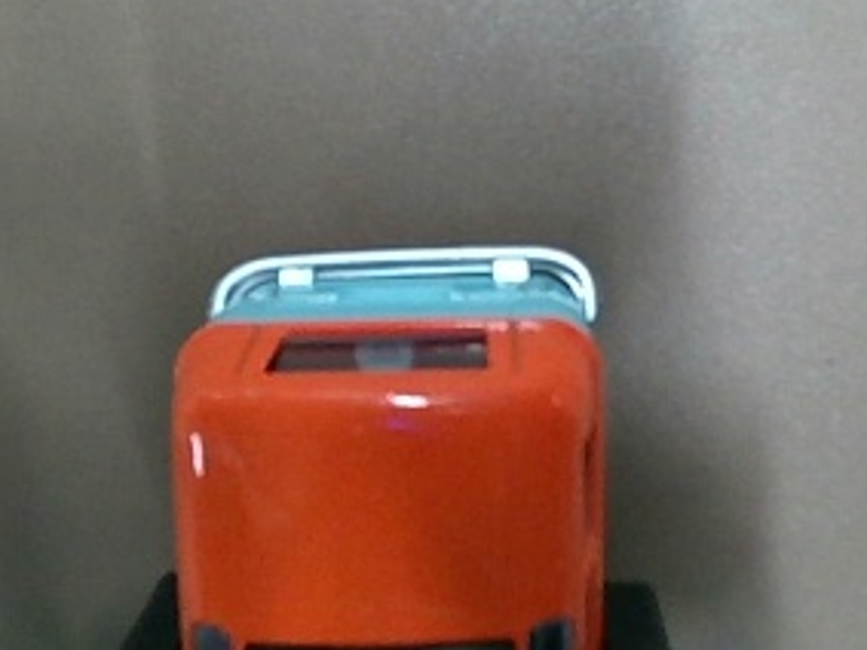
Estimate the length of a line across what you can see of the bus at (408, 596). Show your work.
Physical size ≈ 4.4 cm
Edges: (183, 599), (602, 595)
Apparent size = √((602 − 183)² + (599 − 595)²) = 419 px
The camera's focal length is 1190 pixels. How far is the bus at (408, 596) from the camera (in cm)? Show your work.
Distance = focal length × physical size / apparent size = 1190 × 4.4 / 419 = 12.5 cm
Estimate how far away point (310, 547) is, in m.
0.12
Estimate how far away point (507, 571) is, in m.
0.12
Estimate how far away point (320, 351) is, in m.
0.12
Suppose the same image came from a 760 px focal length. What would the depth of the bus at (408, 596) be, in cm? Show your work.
Distance = focal length × physical size / apparent size = 760 × 4.4 / 419 = 8.0 cm
